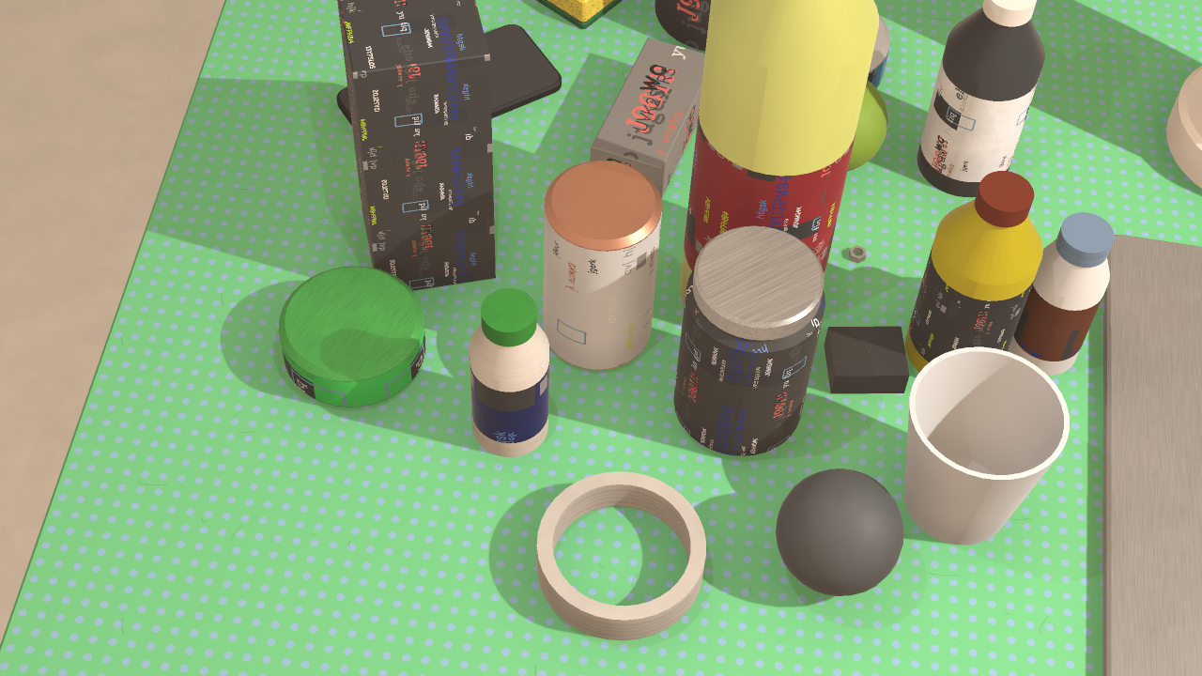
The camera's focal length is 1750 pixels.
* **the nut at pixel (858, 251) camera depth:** 112 cm
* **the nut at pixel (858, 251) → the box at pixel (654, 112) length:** 16 cm
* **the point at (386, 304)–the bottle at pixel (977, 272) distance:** 34 cm
